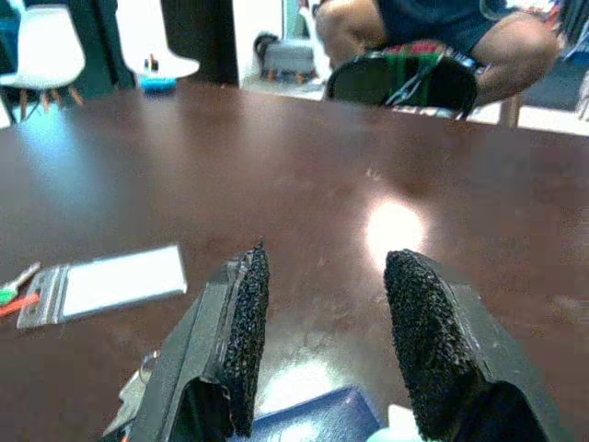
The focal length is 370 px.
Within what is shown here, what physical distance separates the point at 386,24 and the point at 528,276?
1055mm

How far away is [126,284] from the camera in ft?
0.875

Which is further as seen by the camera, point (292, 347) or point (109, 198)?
point (109, 198)

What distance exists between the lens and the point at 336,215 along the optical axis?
0.345 metres

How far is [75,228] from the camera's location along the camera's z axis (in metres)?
0.325

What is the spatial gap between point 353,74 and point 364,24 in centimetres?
25.8

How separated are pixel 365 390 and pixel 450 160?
0.325 m

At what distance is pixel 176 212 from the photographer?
352 millimetres

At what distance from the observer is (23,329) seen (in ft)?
0.767

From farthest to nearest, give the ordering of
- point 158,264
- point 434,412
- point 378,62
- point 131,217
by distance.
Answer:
point 378,62, point 131,217, point 158,264, point 434,412

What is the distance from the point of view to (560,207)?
355mm

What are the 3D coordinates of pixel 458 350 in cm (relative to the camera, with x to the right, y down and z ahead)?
(3.2, 2.6, 7.2)

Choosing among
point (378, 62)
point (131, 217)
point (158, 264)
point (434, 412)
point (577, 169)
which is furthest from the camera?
point (378, 62)

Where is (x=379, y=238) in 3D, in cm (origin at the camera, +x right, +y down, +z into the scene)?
(7.2, 1.9, 31.3)

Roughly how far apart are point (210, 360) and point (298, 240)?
244mm

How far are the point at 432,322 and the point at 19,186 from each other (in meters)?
0.450

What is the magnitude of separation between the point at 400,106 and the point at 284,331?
873 mm

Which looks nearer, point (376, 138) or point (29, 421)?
point (29, 421)

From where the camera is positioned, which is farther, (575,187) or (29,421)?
(575,187)

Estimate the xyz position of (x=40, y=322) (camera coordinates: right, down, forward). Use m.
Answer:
(-0.162, 0.068, 0.237)

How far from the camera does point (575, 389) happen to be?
7.81 inches

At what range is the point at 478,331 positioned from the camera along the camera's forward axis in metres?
0.074

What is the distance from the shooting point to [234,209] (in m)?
0.356
